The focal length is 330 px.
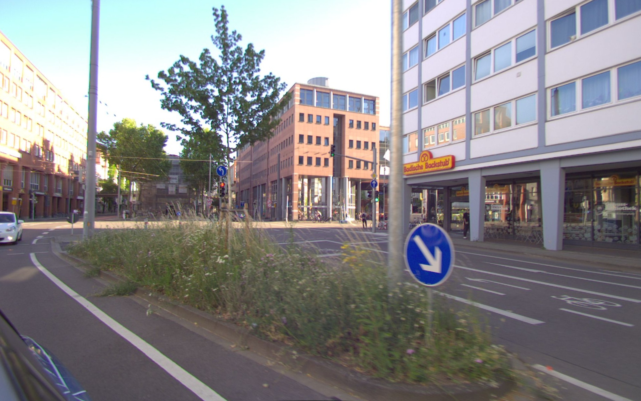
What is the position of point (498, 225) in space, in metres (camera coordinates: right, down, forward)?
(10.36, 1.42, 18.81)

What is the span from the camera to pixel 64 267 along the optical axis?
8112 millimetres

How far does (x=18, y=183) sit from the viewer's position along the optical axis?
45.9m

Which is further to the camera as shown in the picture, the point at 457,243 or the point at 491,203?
the point at 491,203

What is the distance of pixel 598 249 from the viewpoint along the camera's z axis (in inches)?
523

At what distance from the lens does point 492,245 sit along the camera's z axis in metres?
15.0

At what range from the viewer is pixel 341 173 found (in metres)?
53.2

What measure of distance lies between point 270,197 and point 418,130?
143ft

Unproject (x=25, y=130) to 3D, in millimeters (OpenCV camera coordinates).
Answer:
(-41762, -9671, 48004)

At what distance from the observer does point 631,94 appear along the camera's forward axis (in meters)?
11.3

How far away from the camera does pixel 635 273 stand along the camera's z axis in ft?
28.3

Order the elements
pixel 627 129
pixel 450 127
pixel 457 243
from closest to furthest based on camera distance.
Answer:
1. pixel 627 129
2. pixel 457 243
3. pixel 450 127

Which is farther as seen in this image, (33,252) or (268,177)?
(268,177)

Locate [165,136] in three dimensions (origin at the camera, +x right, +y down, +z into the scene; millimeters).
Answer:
(-27292, -11132, 60544)

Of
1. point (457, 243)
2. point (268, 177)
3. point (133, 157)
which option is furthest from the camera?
point (268, 177)

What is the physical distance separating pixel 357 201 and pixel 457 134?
41.4 meters

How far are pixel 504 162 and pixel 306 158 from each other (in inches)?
1427

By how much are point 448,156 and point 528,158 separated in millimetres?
4374

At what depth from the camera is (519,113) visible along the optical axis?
15.1 metres

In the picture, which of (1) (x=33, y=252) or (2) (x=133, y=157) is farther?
(2) (x=133, y=157)

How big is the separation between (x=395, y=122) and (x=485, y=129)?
612 inches

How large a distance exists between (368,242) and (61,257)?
12608 millimetres

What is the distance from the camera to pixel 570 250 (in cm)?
1291
